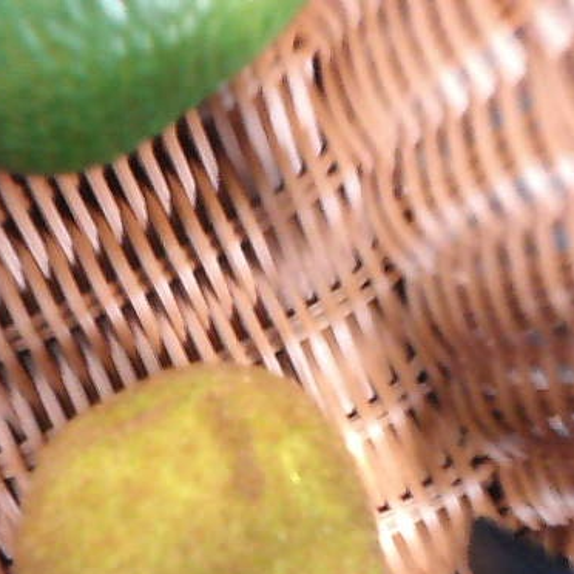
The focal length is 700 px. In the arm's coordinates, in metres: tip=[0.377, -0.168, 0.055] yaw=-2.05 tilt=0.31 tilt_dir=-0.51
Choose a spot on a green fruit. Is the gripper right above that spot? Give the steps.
Green fruit: pixel (27, 70)
Spot straight below the gripper: (221, 540)
Error right in the image ≈ -0.025 m
Error up in the image ≈ 0.069 m
Image right, in the arm's axes = (cos(yaw), sin(yaw)) = (cos(-2.05), sin(-2.05)) = (-0.461, -0.887)
Image up, in the arm's axes = (-sin(yaw), cos(yaw)) = (0.887, -0.461)
Move = error right * image right + error up * image up = -0.025 * (-0.461, -0.887) + 0.069 * (0.887, -0.461) = (0.073, -0.010) m
Target = tip + move = (0.377, -0.168) + (0.073, -0.010) = (0.450, -0.178) m
Length of the move = sqrt(0.073^2 + (-0.010)^2) = 0.074 m
Lined up (within 0.02 m)? 0.074 >= 0.02, so no
